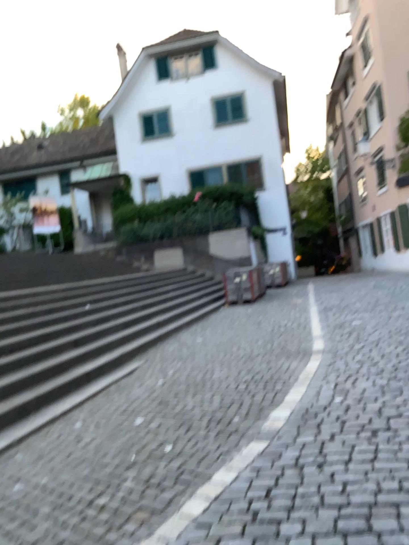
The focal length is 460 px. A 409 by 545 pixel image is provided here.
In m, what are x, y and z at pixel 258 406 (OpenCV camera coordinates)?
(0.49, 1.27, 4.14)

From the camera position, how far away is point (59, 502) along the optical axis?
2.82m

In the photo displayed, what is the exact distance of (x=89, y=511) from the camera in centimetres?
269

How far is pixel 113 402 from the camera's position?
15.4 ft

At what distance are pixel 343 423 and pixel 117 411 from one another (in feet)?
6.97

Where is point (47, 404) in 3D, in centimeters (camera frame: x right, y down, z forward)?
(-155, 137, 454)

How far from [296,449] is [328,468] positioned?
37 centimetres

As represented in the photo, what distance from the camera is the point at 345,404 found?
3.78 m

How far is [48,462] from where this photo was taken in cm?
343

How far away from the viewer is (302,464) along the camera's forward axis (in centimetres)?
291

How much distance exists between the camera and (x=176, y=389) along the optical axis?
4938 millimetres

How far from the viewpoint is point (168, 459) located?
328 centimetres

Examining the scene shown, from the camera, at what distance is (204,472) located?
3.00 meters

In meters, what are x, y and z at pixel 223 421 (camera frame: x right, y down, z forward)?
(0.17, 1.32, 3.90)
